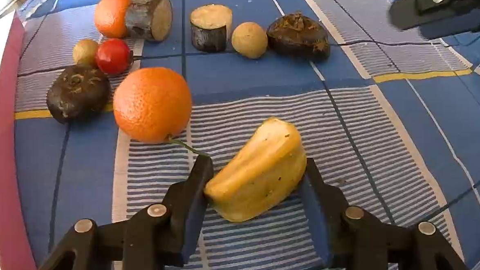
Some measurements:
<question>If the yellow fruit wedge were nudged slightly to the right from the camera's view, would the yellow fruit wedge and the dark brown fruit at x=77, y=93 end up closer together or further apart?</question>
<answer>further apart</answer>
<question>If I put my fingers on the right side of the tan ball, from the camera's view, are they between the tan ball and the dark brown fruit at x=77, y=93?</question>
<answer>no</answer>
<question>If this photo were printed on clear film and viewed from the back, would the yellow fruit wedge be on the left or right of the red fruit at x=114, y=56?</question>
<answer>left</answer>
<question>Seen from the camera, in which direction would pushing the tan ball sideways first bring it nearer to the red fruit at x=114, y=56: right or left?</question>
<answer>left</answer>
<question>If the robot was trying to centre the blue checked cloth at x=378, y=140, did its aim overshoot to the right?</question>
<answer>no</answer>
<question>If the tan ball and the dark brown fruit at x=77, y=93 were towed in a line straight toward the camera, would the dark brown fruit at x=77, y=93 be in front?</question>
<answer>yes</answer>
